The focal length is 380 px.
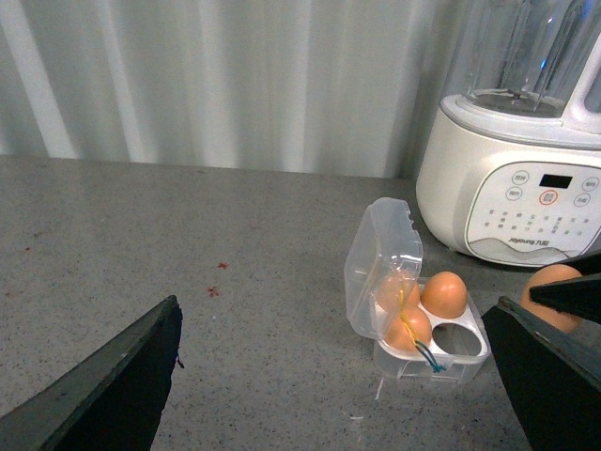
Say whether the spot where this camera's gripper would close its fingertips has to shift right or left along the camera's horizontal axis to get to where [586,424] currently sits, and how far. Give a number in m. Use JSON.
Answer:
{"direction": "right", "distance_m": 0.045}

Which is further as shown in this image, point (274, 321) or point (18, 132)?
point (18, 132)

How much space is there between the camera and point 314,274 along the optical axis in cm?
44.7

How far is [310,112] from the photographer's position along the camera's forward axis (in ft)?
2.125

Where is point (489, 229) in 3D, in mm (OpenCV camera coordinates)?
(221, -2, 435)

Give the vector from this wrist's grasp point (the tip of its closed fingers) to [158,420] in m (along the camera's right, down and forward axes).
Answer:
(-0.042, 0.023, -0.015)

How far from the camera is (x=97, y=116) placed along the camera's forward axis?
661mm

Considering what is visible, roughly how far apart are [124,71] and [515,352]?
68.9 cm

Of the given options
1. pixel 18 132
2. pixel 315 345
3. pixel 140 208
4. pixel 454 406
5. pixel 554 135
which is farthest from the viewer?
pixel 18 132

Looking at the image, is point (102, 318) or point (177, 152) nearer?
point (102, 318)

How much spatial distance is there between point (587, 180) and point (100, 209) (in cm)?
61.9

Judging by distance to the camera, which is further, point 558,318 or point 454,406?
point 454,406

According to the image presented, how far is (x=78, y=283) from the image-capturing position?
411 millimetres

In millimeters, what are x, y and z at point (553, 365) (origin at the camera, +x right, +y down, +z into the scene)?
(52, 28, 76)

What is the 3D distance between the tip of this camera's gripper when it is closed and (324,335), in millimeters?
279

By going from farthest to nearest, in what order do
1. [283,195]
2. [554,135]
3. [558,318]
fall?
[283,195]
[554,135]
[558,318]

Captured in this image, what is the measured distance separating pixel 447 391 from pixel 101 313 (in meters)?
0.337

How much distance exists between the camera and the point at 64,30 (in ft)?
1.916

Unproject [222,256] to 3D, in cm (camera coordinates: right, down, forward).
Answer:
(-9.7, 3.2, 46.7)

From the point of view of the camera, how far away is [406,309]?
12.50 inches

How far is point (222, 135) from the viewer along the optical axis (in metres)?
0.671

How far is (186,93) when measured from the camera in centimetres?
63.4

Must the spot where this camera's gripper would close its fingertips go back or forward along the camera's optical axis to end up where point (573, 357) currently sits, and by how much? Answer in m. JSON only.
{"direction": "back", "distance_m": 0.029}

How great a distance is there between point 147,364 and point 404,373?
292 millimetres

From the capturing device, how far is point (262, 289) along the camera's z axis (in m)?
0.419

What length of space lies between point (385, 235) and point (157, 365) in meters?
0.223

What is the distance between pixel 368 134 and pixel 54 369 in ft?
1.848
